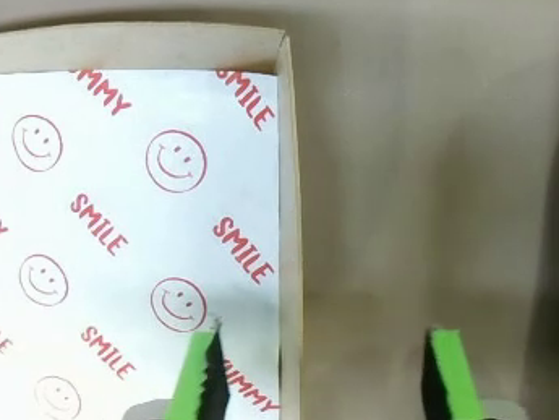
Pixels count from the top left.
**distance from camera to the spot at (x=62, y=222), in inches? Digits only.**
6.7

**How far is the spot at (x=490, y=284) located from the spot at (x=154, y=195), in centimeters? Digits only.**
9.8

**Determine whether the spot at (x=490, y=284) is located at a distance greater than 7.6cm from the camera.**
yep

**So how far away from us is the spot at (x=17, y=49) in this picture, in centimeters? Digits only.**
15.0

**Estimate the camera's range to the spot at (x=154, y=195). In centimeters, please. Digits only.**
16.3

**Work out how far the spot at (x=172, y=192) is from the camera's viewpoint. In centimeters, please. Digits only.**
16.2

